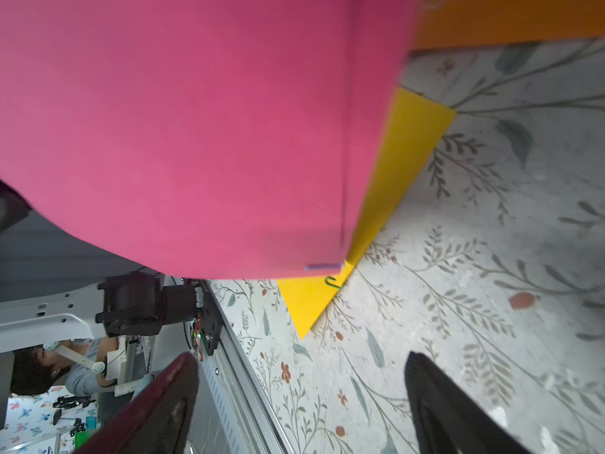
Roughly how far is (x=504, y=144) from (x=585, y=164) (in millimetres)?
33

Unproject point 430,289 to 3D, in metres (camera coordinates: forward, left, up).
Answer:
(0.160, -0.081, -0.036)

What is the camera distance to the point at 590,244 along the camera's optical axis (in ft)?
0.357

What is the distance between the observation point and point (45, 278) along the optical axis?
2.009ft

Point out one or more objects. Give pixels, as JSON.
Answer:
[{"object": "lilac paperclip", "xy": [324, 267]}]

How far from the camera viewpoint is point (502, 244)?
132 millimetres

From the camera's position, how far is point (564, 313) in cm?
11.4

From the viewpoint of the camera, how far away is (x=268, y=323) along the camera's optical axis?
30.4 cm

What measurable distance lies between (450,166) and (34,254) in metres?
0.822

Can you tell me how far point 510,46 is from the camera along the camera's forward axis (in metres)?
0.134

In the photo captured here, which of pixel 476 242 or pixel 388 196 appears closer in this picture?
pixel 476 242

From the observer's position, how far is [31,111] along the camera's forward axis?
0.189 feet

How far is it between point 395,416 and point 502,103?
0.191 metres

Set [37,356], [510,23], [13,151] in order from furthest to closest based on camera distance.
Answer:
[37,356]
[510,23]
[13,151]

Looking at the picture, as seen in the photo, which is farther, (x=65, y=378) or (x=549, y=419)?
(x=65, y=378)

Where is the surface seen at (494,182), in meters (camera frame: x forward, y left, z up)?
(0.136, -0.104, 0.023)

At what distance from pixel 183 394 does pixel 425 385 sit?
0.258ft

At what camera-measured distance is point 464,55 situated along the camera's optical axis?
0.151 metres
